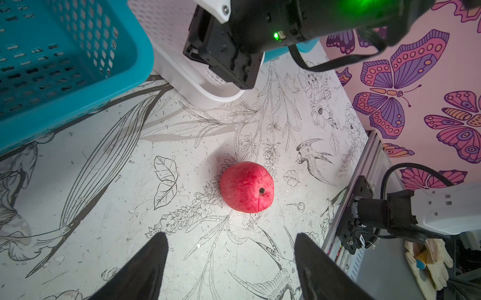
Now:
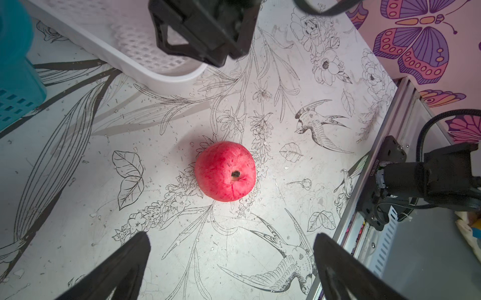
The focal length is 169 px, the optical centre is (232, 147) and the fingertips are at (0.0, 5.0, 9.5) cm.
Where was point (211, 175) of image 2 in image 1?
[243, 189]
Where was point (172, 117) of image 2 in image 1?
[205, 134]
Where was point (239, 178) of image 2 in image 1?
[263, 194]
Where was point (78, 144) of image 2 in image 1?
[127, 145]
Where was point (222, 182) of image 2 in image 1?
[252, 196]
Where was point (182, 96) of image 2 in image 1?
[215, 117]
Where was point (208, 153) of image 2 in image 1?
[241, 170]
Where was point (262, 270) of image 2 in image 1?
[263, 280]
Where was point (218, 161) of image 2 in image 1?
[251, 178]
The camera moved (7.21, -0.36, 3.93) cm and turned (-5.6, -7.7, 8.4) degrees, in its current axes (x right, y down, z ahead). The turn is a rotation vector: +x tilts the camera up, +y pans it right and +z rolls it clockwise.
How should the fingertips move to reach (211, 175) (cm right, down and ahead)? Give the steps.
Same point in image 1: (243, 189)
Lens distortion: small
With the camera's turn undone = (243, 189) rotated by (5.6, 7.7, -8.4) degrees = (271, 169)
Shift in x = 271 - 211 = 60 px
Pixels from centre = 271 - 232 = 39 px
Depth = (focal length * move right - pixels from centre * move ahead) / shift = (169 * 7.21 - 39 * 3.93) / 60 = (1218.49 - 153.27) / 60 = 1065.22 / 60 = 17.8 cm
Right of the camera ≈ -2.3 cm
Down from the camera ≈ 2.8 cm
From the fingertips = (right, down, depth) - fingertips = (-2.3, 2.8, 17.8) - (0.0, 5.0, 9.5) = (-2.3, -2.2, 8.3) cm
Between the fingers? no
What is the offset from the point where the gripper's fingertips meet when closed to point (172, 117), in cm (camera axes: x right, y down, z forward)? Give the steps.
Same point in image 1: (205, 134)
Lens distortion: small
With the camera's turn undone = (205, 134) rotated by (5.6, 7.7, -8.4) degrees = (225, 120)
Shift in x = 225 - 172 = 53 px
Pixels from centre = 225 - 232 = -7 px
Depth = (focal length * move right - pixels from centre * move ahead) / shift = (169 * 7.21 - (-7) * 3.93) / 53 = (1218.49 - (-27.51)) / 53 = 1246 / 53 = 23.5 cm
Right of the camera ≈ -8.4 cm
Down from the camera ≈ -3.9 cm
From the fingertips = (right, down, depth) - fingertips = (-8.4, -3.9, 23.5) - (0.0, 5.0, 9.5) = (-8.4, -8.9, 14.0) cm
Between the fingers? no
